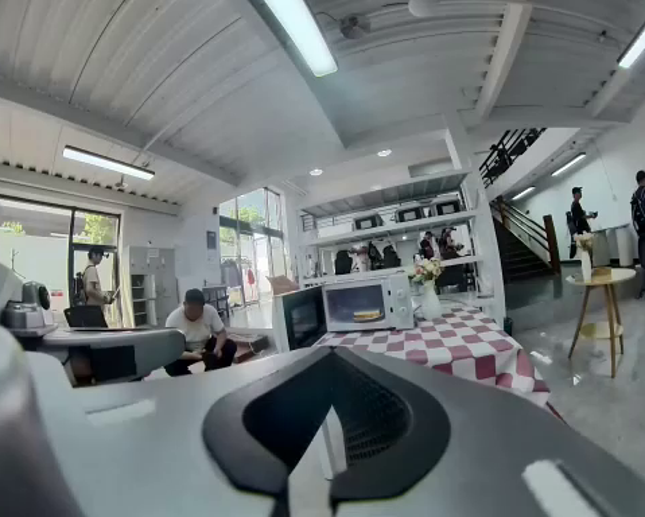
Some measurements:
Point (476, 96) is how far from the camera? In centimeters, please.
163.1cm
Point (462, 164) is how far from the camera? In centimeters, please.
192.0cm
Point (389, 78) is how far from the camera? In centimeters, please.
156.6cm
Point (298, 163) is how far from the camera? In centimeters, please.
281.6cm
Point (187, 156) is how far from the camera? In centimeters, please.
239.6cm
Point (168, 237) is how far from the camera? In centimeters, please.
360.6cm
